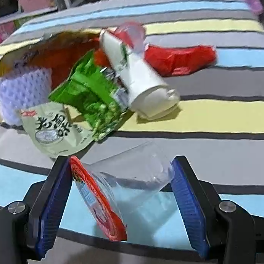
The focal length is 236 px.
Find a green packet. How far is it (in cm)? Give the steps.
Pixel: (90, 87)
Endpoints: (69, 73), (121, 120)
Apparent size = √((121 − 69)² + (120 − 73)²) = 70 px
True size ≈ 6.6 cm
Distance from the camera = focal length × true size ÷ apparent size = 236 × 6.6 ÷ 70 = 22.3 cm
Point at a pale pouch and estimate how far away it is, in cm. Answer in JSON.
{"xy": [56, 132], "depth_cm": 21.8}
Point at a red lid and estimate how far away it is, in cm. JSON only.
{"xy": [97, 198], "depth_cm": 9.4}
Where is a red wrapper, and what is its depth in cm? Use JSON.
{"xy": [178, 58], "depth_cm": 26.3}
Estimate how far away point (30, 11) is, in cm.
114.2
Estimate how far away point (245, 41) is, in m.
0.29
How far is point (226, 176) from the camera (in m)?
0.16
